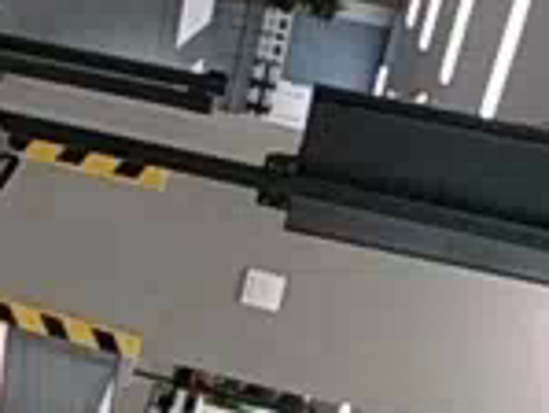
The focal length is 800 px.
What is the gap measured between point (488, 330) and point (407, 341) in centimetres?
24.2

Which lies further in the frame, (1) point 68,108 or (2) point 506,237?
(1) point 68,108

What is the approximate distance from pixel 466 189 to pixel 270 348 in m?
1.112

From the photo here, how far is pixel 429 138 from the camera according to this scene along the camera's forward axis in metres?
1.693

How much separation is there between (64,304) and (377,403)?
106.9 centimetres

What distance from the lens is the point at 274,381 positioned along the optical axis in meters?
2.627

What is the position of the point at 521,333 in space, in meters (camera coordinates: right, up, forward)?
(0.733, -0.382, 2.501)

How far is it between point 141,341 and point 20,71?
3.145ft

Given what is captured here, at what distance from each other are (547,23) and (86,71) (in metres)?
3.747

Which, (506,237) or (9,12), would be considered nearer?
(506,237)

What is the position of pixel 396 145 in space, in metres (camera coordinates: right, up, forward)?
(0.246, 0.127, 1.690)

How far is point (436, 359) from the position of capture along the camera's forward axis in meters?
2.552

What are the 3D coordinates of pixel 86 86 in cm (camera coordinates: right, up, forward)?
(-58.0, 36.8, 239.5)

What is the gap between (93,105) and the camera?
2573 mm

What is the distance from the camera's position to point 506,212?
1674 millimetres

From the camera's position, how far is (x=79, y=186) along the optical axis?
8.105 feet

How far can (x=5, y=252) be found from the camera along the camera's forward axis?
8.424 feet

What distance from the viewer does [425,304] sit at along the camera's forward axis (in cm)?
249.7

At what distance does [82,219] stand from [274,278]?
635 mm

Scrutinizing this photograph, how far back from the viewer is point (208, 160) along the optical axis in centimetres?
163.8
